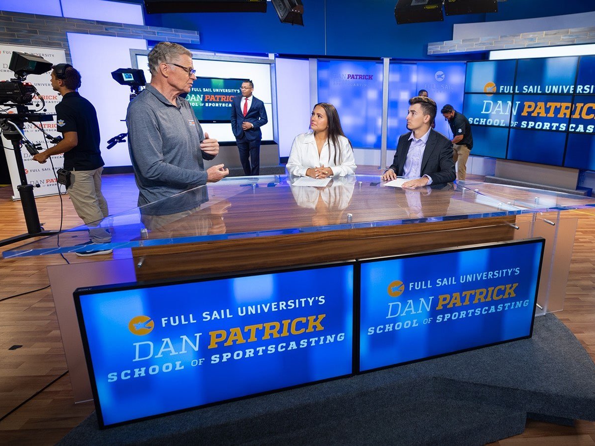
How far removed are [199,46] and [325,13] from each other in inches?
101

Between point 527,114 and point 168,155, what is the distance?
660cm

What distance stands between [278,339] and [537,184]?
6833 mm

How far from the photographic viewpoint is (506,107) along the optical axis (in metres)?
6.93

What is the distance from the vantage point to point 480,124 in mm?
7425

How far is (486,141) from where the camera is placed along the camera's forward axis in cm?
738

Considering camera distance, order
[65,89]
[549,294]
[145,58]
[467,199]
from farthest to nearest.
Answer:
[145,58], [65,89], [549,294], [467,199]

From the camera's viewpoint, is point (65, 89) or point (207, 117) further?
point (207, 117)

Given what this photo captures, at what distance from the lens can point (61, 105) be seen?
3.35 m

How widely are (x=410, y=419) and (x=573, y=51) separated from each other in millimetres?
6672

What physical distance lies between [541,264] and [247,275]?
135 cm

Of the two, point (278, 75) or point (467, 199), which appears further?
point (278, 75)

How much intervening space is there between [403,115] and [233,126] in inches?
163

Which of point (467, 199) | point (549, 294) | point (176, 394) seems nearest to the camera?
point (176, 394)

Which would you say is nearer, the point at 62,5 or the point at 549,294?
the point at 549,294

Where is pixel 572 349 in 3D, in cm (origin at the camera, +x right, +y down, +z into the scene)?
(137, 63, 190)

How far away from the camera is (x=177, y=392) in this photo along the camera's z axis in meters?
1.48

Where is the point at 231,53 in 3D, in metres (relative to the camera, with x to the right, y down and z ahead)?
(-1.25, -3.28, 7.88)

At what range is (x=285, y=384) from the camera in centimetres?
160

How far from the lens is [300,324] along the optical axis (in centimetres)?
152

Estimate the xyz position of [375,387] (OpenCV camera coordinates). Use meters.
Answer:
(0.32, 0.67, 1.61)

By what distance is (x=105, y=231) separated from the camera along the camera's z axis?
1.36 metres

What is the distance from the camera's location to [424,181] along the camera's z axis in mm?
2225
